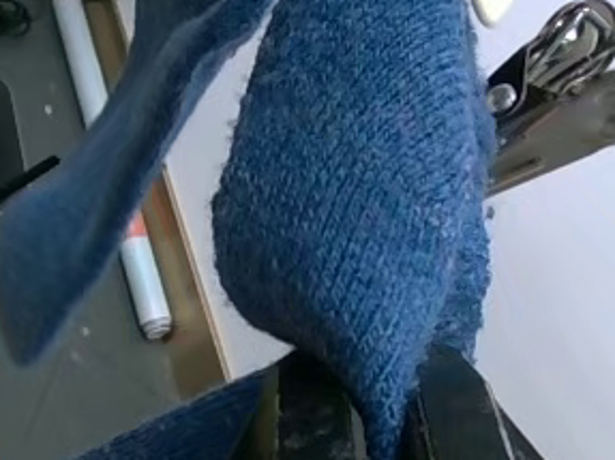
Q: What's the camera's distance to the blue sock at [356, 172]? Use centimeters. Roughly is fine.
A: 8 centimeters
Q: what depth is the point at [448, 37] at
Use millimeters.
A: 90 millimeters
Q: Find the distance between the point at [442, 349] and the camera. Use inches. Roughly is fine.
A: 3 inches
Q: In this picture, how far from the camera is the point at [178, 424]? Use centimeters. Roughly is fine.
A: 11 centimeters
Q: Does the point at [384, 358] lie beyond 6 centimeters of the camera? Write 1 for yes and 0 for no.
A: 1
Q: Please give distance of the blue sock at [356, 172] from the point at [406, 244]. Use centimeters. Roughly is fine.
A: 1 centimeter
